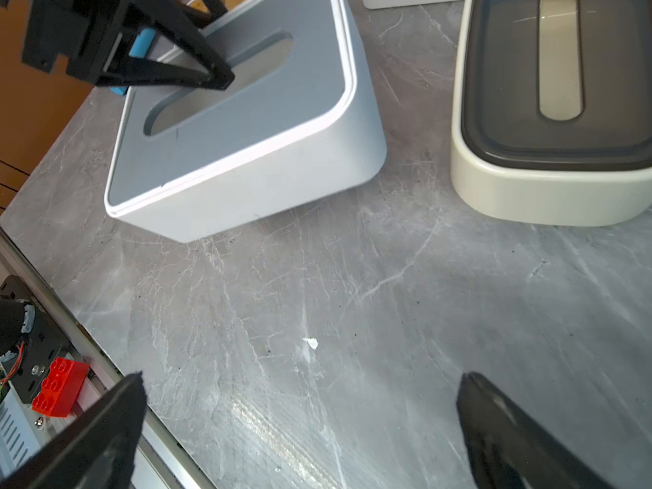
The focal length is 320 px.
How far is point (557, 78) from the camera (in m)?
0.206
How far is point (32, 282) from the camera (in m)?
0.462
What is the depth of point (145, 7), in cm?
15.9
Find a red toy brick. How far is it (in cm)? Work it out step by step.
Pixel: (60, 386)
Opposite edges: (43, 379), (77, 395)
Apparent span = sqrt((77 - 43)^2 + (395 - 379)^2) = 38 px
Actual span ≈ 3.7 cm
Distance from the camera = focal length * actual span / apparent span = 320 * 3.7 / 38 = 31.2 cm
